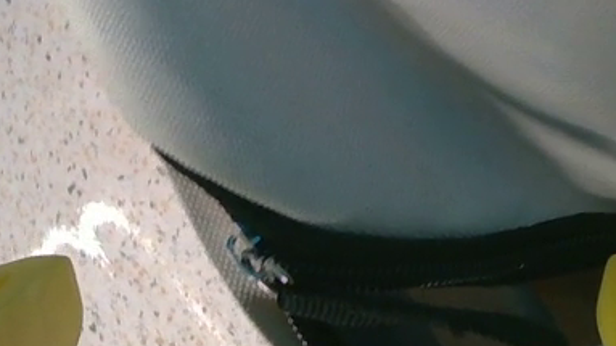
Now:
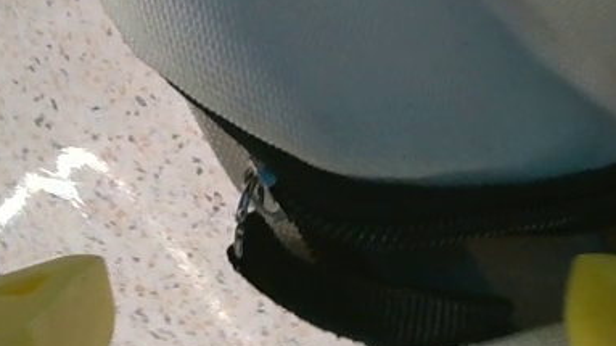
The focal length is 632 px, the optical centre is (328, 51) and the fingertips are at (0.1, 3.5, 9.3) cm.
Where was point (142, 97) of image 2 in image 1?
[161, 167]
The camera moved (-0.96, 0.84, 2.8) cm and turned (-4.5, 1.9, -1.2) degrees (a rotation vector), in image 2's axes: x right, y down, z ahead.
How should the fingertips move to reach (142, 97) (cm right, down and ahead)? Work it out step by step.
In image 1: (161, 167)
Lens distortion: small, but there's too little parallax to triangulate reliably
Depth ≈ 20.2 cm
Right of the camera = (x - centre x) * depth / focal length = (142 - 328) * 20.2 / 632 = -5.9 cm
Down from the camera = (y - centre y) * depth / focal length = (97 - 51) * 20.2 / 632 = 1.5 cm
Offset = (right, down, depth) - fingertips = (-5.9, 1.5, 20.2) - (0.1, 3.5, 9.3) = (-6.0, -2.0, 10.9) cm
If I closed now, would that point be between the fingertips? no
